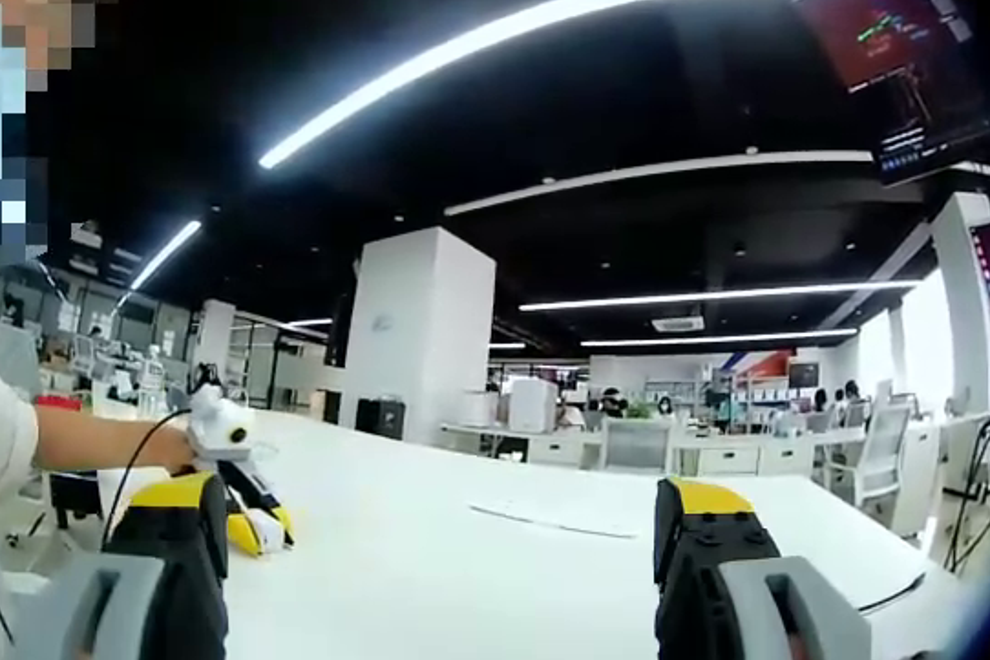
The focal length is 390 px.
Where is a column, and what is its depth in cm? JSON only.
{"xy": [421, 326], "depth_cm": 347.3}
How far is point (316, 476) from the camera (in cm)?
73.4
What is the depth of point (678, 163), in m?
2.348
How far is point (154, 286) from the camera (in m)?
5.590
